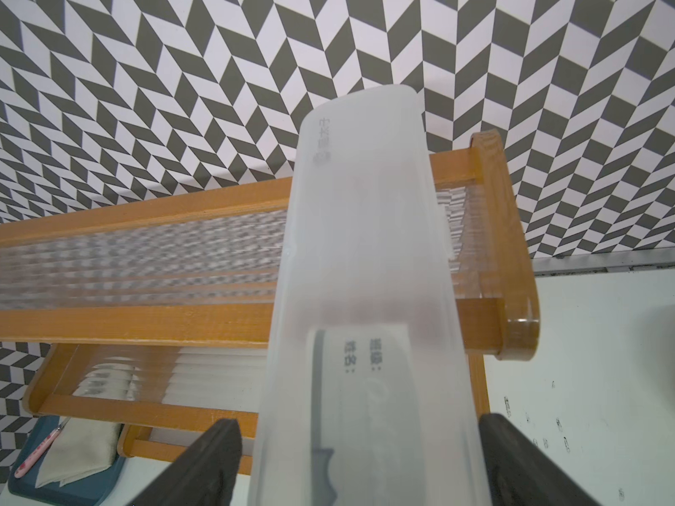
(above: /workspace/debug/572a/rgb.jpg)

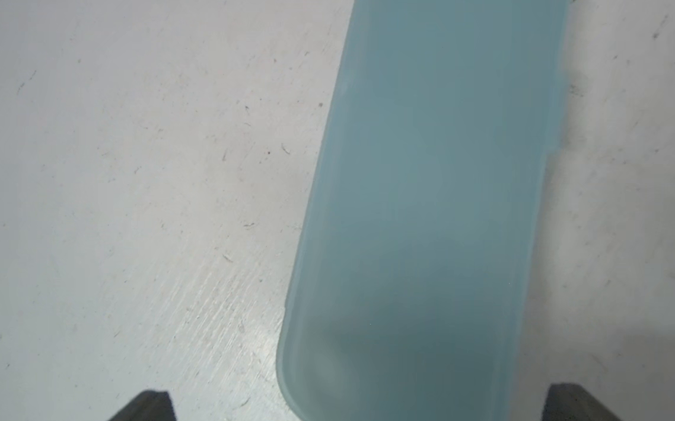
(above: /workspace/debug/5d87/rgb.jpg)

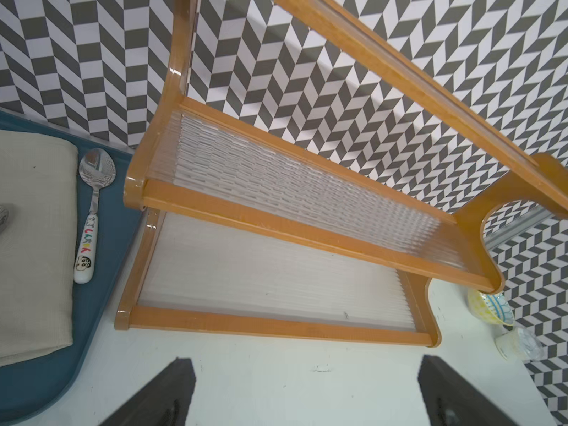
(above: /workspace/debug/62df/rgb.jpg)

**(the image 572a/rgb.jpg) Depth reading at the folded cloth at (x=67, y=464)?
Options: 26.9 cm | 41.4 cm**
41.4 cm

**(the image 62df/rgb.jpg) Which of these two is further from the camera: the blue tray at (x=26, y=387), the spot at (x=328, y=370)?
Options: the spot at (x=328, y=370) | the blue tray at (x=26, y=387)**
the spot at (x=328, y=370)

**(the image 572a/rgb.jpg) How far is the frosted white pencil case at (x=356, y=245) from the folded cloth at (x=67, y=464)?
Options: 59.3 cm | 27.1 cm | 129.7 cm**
59.3 cm

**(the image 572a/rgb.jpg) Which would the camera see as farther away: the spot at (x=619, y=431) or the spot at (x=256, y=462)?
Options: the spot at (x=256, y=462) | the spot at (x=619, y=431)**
the spot at (x=619, y=431)

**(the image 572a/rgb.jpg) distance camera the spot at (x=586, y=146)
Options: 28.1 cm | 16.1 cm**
28.1 cm

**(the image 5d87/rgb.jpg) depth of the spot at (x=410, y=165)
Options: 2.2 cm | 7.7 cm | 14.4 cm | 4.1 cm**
14.4 cm

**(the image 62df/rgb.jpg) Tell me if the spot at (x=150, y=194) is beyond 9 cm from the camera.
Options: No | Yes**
Yes

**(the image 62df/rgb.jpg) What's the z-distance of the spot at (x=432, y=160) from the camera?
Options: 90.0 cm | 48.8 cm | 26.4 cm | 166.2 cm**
48.8 cm

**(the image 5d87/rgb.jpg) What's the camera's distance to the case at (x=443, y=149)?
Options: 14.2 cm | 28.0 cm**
14.2 cm

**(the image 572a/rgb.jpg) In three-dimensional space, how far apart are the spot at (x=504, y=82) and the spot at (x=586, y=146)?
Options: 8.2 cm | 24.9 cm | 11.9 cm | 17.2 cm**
11.9 cm

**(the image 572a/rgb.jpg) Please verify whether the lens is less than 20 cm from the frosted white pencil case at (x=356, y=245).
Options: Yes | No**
Yes

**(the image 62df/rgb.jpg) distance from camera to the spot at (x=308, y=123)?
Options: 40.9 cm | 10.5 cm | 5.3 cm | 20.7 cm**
40.9 cm

